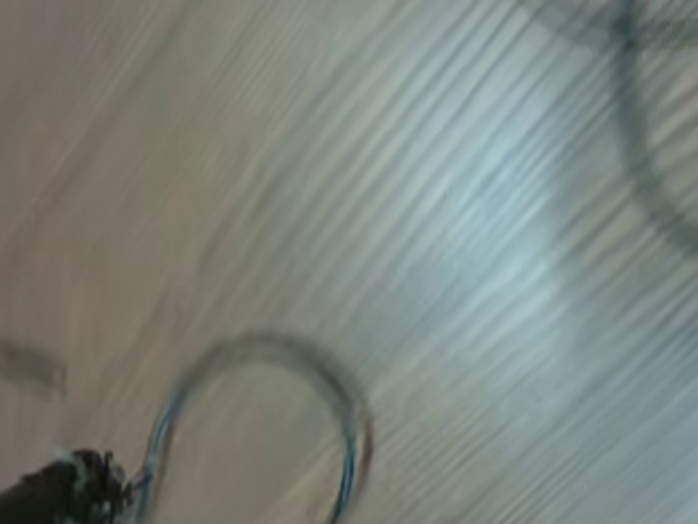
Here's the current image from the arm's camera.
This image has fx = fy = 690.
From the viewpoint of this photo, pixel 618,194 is 30 cm away.
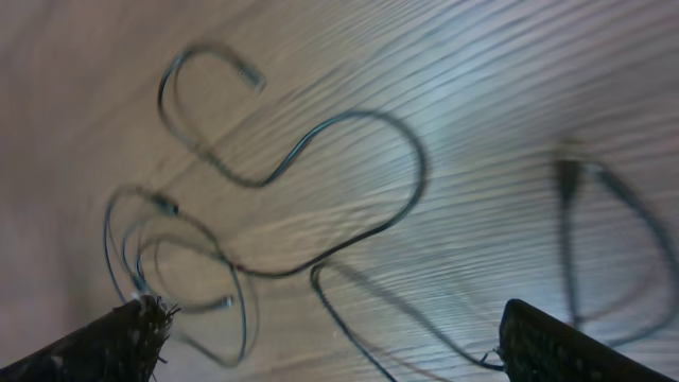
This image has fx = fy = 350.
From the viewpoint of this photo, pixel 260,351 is 44 cm away.
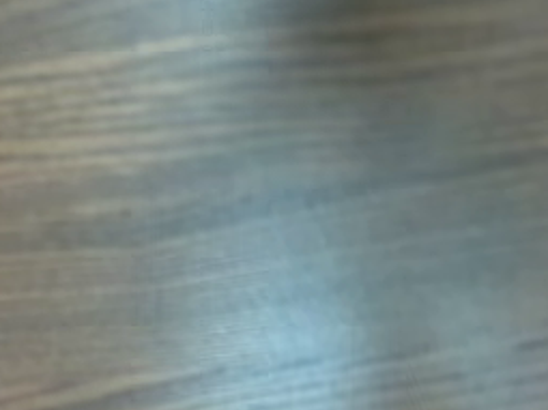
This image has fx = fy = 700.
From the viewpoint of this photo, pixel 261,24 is 27 cm away.
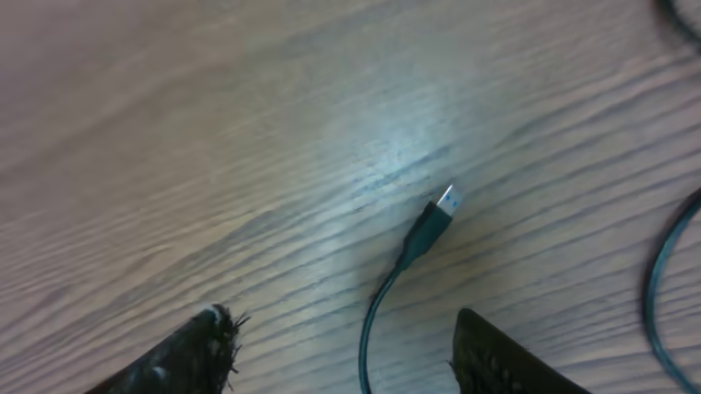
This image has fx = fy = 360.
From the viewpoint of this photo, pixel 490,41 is 19 cm away.
